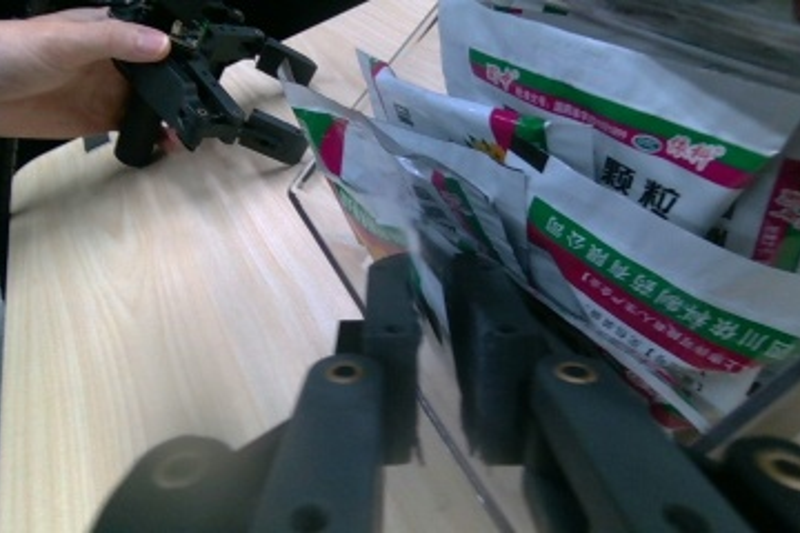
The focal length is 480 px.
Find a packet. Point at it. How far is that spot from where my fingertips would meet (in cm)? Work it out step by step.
Where the fingertips would meet: pixel (426, 294), depth ~ 11.2 cm
Packet: pixel (694, 125), depth ~ 7.8 cm
Forward = object depth - fingertip depth = 7.8 - 11.2 = -3.4 cm
Right of the fingertips ~ 4.1 cm
Down from the fingertips ~ -2.9 cm
Total distance = sqrt(forward**2 + right**2 + down**2) = sqrt((-3.4)**2 + 4.1**2 + (-2.9)**2) = 6.1 cm
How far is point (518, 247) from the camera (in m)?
0.10
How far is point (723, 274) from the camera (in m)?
0.08
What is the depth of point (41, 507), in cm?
19.2
